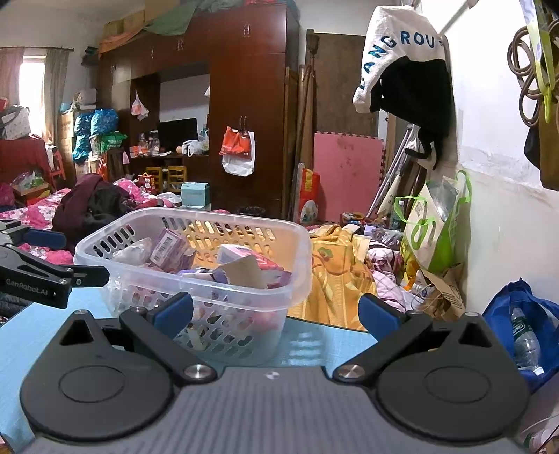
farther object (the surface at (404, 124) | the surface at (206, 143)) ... the surface at (206, 143)
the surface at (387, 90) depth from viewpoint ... 0.93 metres
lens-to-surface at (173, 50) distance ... 2.16 metres
